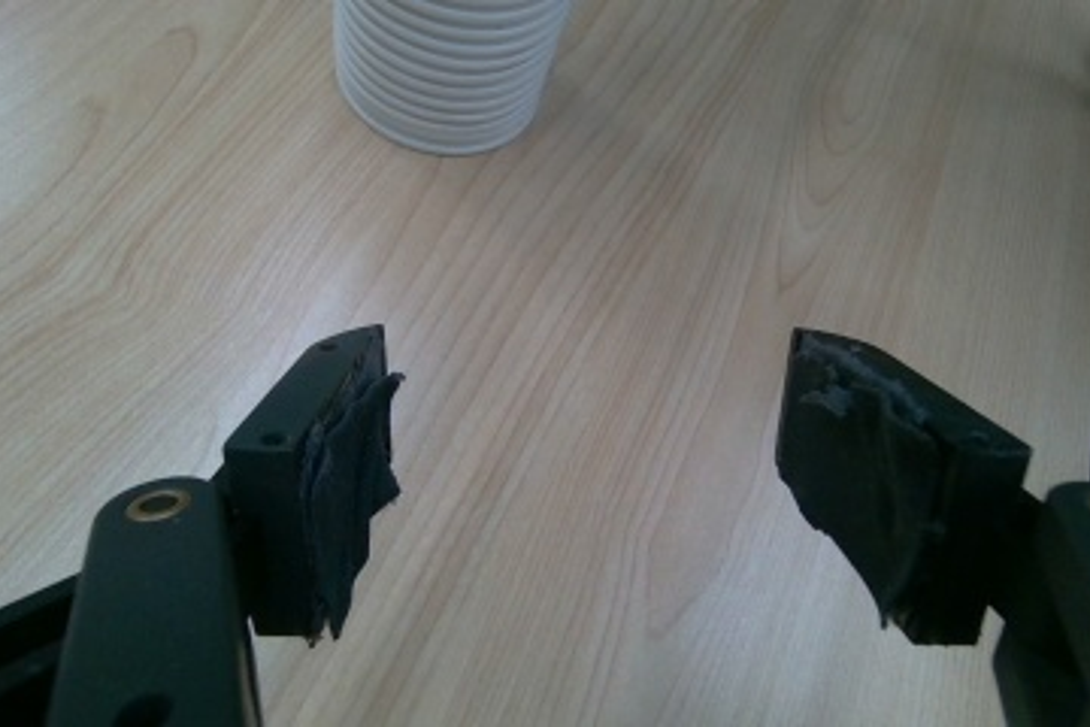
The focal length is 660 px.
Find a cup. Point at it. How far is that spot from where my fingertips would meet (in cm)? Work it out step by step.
Where the fingertips would meet: pixel (580, 401), depth ≈ 11.2 cm
Cup: pixel (443, 62), depth ≈ 18.7 cm
Ahead = object depth - fingertip depth = 18.7 - 11.2 = 7.5 cm
Right of the fingertips ≈ -3.2 cm
Down from the fingertips ≈ -9.3 cm
Distance = sqrt(ahead^2 + right^2 + down^2) = sqrt(7.5^2 + (-3.2)^2 + (-9.3)^2) = 12.4 cm
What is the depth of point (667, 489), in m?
0.19
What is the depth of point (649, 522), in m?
0.19
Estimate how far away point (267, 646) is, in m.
0.15
